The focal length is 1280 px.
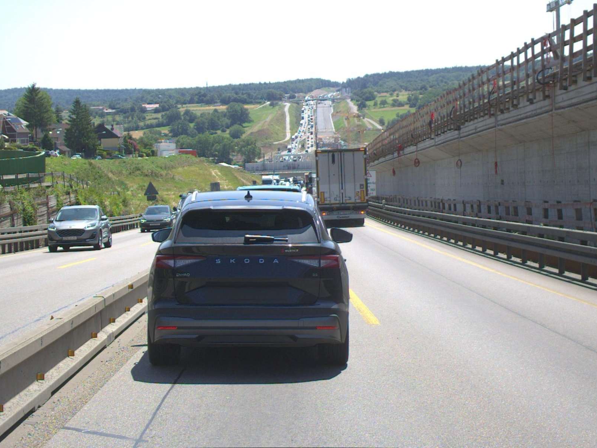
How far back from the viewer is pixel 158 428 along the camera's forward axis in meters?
8.63

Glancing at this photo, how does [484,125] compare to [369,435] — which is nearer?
[369,435]

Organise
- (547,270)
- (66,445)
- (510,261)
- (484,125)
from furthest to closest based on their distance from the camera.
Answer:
(484,125) → (510,261) → (547,270) → (66,445)

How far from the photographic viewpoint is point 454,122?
62349 mm

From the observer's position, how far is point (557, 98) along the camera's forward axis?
37702 millimetres

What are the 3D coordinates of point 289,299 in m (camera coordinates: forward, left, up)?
(10.57, 0.07, -0.62)

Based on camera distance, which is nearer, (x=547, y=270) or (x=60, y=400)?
(x=60, y=400)

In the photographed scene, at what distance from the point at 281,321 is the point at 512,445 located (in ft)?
9.63

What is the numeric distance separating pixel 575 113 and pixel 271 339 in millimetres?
27882

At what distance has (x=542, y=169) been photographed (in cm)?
4610

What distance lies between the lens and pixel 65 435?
27.5 feet

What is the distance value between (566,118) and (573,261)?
12.9m

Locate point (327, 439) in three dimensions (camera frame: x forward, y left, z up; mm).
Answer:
(8237, -184, -1377)

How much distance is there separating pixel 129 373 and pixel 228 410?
80.3 inches

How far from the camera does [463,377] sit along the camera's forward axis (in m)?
11.1

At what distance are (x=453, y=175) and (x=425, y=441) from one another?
215ft

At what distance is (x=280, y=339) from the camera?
1046 centimetres

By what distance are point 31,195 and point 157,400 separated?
4398 centimetres

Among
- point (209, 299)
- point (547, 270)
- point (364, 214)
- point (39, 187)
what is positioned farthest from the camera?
point (364, 214)

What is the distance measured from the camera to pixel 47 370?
9.85 metres

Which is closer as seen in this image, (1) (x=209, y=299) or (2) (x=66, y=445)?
(2) (x=66, y=445)

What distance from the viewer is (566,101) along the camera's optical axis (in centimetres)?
3696

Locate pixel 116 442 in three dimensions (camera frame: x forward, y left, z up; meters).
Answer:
(8.11, 1.16, -1.38)
